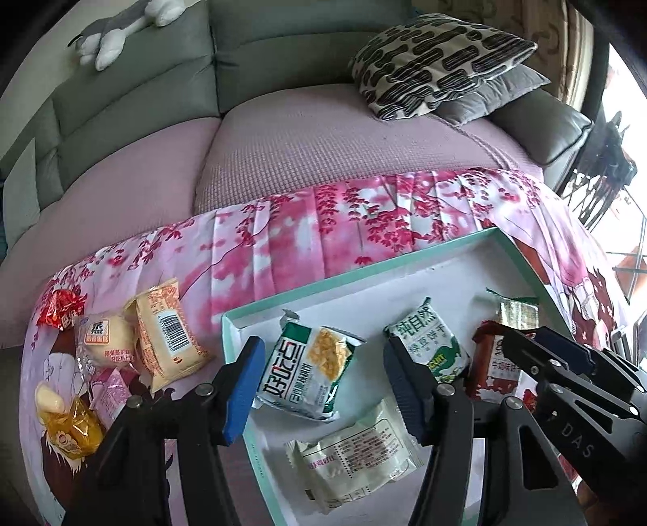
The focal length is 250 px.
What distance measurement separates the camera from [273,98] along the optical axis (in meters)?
0.556

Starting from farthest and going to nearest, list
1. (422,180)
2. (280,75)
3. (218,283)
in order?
(280,75)
(422,180)
(218,283)

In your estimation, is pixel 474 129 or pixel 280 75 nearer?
pixel 474 129

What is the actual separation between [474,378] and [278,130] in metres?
0.481

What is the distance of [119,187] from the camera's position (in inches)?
15.55

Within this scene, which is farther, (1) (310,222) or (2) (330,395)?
(1) (310,222)

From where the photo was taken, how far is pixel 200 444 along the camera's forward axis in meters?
0.049

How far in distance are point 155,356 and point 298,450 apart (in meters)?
0.133

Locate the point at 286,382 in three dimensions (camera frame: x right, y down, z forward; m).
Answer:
(-0.024, 0.070, 0.155)

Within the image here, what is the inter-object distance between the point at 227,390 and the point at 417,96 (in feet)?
1.740

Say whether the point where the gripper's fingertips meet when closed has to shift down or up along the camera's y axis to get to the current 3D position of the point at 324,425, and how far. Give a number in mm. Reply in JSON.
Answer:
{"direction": "down", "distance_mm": 73}

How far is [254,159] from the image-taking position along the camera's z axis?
363 mm

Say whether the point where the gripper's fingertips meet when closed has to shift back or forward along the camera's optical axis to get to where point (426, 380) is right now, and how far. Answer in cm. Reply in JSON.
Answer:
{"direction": "back", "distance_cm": 5.2}

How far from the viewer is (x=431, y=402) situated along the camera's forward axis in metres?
0.068

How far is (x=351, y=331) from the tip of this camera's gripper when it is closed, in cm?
7.3

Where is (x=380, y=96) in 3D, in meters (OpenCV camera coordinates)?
(0.114, -0.355, 0.380)

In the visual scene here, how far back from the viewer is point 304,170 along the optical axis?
33.6cm

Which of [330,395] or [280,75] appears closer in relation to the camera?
[330,395]

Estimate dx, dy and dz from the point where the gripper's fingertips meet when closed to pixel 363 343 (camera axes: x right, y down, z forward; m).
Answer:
(0.030, 0.012, 0.044)

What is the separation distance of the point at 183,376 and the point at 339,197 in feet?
0.833

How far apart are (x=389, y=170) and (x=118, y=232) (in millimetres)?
458

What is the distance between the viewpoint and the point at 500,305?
0.178m

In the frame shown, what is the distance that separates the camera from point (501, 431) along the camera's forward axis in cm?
5.1

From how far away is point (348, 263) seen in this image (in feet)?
0.768

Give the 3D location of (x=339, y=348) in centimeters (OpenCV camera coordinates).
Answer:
(1.1, 4.7, 16.5)

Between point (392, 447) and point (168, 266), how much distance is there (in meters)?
0.281

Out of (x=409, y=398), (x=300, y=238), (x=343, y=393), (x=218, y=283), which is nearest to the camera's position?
(x=409, y=398)
